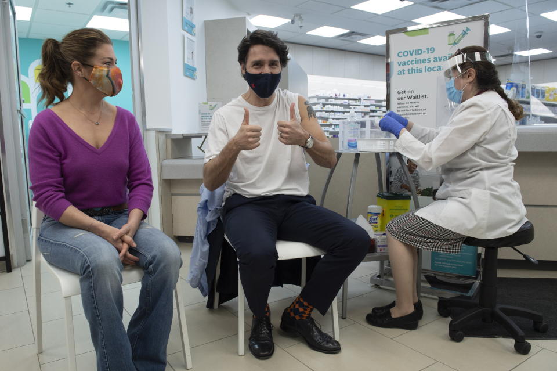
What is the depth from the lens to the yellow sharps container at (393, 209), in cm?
233.2
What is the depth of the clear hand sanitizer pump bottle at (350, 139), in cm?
226.2
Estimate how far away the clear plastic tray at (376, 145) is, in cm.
210.0
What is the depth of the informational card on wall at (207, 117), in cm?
381.2
